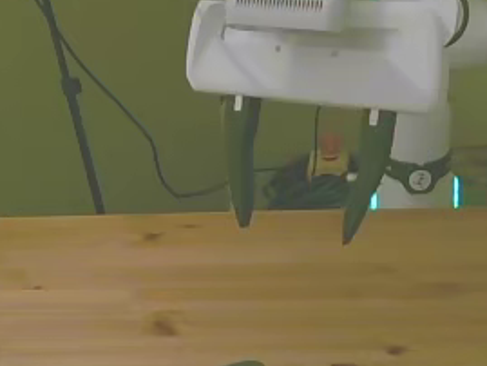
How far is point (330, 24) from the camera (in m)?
0.50
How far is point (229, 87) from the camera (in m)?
0.54
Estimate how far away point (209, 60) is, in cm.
53.6
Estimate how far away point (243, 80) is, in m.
0.53
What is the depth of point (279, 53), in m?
0.51
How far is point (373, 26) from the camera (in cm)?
48.9
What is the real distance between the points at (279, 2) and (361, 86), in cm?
8.6
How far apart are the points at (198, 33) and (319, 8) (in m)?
0.10
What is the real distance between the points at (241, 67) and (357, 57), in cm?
9.1
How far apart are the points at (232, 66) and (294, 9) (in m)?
0.06
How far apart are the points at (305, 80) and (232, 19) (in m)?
0.08
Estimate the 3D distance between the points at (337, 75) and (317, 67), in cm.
1.6
